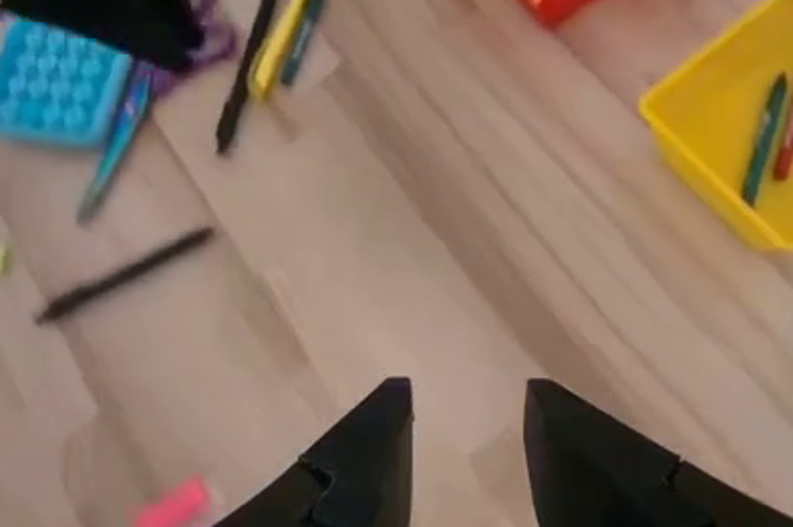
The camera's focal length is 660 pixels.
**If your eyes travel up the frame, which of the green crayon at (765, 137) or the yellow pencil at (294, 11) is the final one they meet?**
the yellow pencil

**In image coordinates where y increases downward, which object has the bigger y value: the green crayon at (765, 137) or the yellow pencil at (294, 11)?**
the green crayon

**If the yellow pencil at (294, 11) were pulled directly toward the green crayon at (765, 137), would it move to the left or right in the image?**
right

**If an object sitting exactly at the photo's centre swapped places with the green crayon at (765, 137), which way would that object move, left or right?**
right

